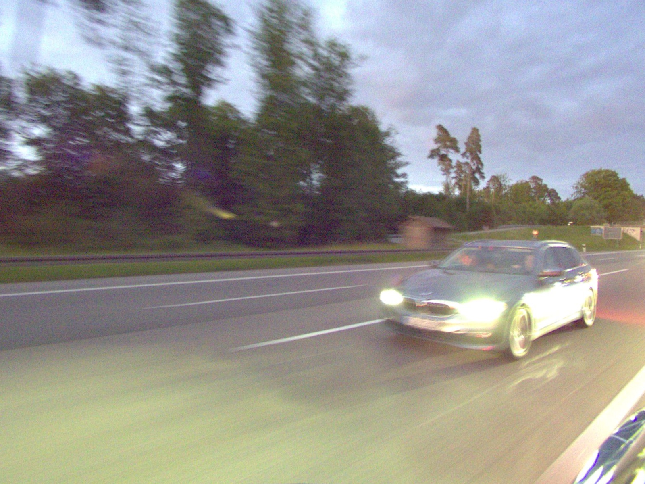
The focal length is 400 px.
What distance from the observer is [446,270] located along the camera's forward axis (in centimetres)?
652

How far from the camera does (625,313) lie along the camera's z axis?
846cm

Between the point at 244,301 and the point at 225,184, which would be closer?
the point at 244,301

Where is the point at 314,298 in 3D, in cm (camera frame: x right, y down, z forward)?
(-20, 132, 972)

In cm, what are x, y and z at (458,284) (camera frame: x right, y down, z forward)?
(183, 55, 549)

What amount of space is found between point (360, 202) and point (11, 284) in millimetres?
36113

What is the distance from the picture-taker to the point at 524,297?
5231 millimetres

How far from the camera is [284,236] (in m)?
33.8

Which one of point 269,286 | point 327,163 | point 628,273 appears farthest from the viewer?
point 327,163

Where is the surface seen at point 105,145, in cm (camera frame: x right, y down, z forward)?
(-3852, -1643, 6884)

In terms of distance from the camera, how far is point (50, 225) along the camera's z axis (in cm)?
2524

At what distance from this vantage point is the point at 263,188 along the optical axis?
3265 cm

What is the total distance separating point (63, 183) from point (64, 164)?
14.3ft

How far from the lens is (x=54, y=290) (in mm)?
10341

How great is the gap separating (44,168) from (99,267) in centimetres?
5720

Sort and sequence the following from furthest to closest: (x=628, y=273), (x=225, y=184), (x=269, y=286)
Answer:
(x=225, y=184) > (x=628, y=273) > (x=269, y=286)

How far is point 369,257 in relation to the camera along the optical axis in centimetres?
2582

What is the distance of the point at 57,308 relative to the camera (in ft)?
26.0

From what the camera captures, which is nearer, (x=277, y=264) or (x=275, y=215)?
(x=277, y=264)

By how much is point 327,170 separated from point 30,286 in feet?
111

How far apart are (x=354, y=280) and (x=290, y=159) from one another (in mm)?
20959

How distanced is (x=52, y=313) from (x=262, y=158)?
30.7 meters

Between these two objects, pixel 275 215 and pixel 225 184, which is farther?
pixel 225 184
